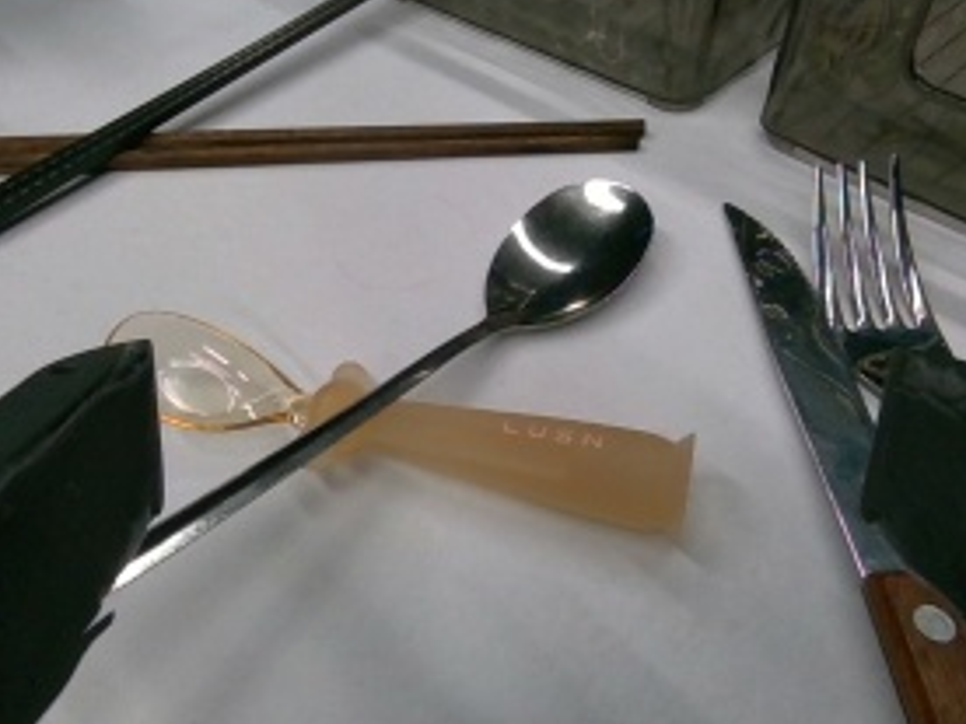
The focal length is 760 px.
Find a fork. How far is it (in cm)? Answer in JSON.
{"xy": [869, 285], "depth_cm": 17.9}
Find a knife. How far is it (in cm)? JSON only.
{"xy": [950, 694], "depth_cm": 11.4}
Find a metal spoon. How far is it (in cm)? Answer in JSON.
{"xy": [572, 253], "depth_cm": 18.9}
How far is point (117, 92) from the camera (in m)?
0.285
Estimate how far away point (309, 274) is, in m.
0.204
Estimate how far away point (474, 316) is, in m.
0.188
